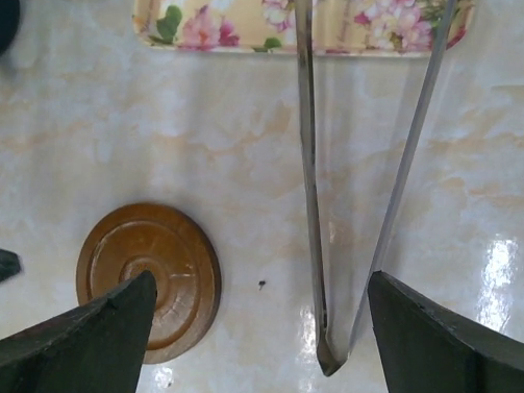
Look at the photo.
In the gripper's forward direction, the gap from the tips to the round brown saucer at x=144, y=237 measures 9.4 cm.
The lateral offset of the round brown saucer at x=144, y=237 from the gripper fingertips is 8.4 cm left.
